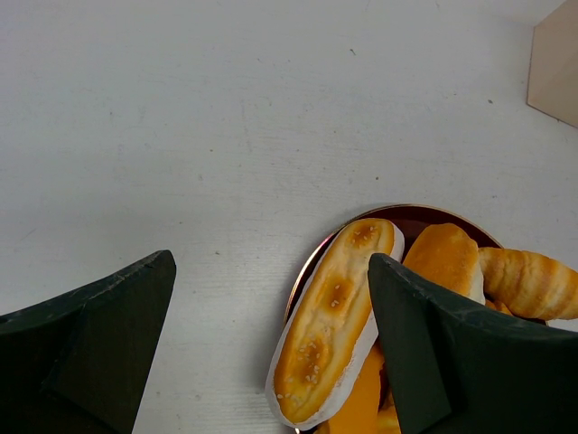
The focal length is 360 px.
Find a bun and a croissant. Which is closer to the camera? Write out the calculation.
Bun: at (330, 334), depth ≈ 28.3 cm
Croissant: at (536, 287), depth ≈ 34.8 cm
Compare the depths: 28.3 < 34.8
Closer: bun
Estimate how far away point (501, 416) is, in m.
0.066
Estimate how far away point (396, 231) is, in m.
0.341
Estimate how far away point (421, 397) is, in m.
0.096
